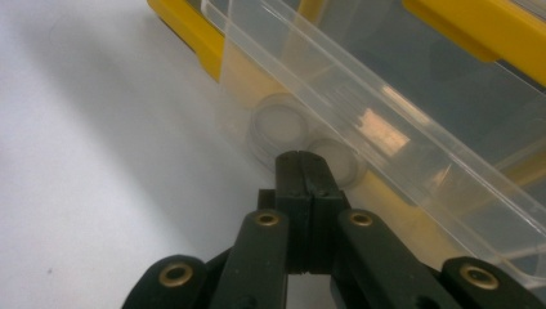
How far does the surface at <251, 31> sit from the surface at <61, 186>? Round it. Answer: about 12 cm
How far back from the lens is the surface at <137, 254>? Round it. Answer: about 13 cm
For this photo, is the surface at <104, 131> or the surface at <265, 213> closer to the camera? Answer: the surface at <265, 213>
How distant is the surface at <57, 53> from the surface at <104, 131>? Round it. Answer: about 7 cm
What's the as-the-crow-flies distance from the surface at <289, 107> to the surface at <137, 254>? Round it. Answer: about 10 cm
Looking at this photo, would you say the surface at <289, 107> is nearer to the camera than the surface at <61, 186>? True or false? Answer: true
